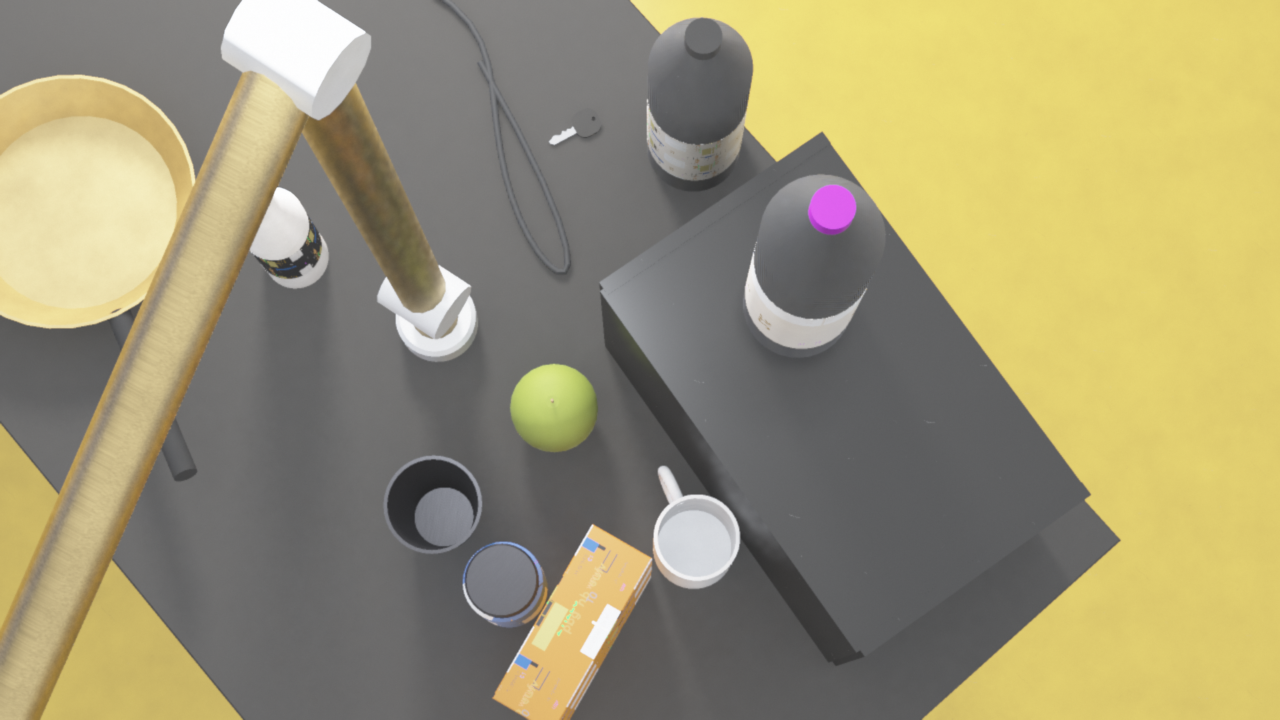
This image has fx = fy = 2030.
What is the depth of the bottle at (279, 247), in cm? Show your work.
Actual span ≈ 5.9 cm
Edges: (260, 263), (312, 222)
Span in the image = sqrt((312 - 260)^2 + (263 - 222)^2) = 66 px
Depth = focal length * actual span / span in the image = 2030 * 5.9 / 66 = 181.5 cm
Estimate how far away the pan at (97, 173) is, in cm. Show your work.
Actual span ≈ 23.0 cm
Edges: (97, 78), (97, 322)
Span in the image = 322 - 78 = 244 px
Depth = focal length * actual span / span in the image = 2030 * 23.0 / 244 = 191.4 cm
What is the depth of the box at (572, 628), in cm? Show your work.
Actual span ≈ 6.2 cm
Edges: (542, 611), (608, 649)
Span in the image = sqrt((608 - 542)^2 + (649 - 611)^2) = 76 px
Depth = focal length * actual span / span in the image = 2030 * 6.2 / 76 = 165.6 cm
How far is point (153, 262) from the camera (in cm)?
189.3
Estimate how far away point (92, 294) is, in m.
1.887
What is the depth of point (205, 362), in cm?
188.0
